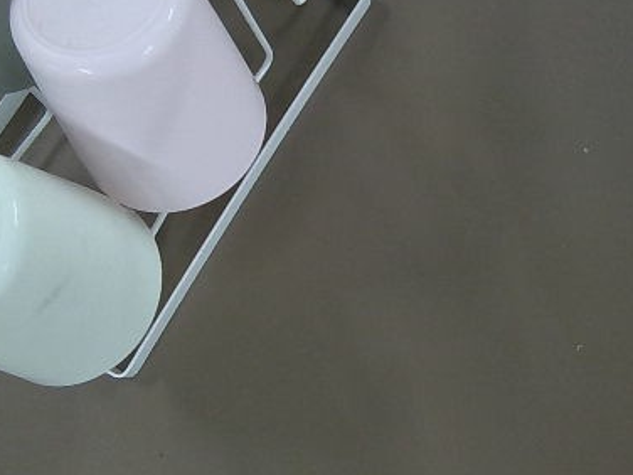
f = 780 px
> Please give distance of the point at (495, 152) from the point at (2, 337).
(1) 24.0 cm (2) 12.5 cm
1
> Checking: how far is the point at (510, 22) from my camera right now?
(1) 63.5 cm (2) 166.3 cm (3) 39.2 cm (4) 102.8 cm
3
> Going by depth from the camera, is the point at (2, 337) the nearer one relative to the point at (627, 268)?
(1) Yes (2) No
1
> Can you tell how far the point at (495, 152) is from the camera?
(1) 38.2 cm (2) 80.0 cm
1
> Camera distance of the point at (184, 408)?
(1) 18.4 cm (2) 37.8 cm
2
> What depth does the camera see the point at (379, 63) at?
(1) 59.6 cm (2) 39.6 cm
2
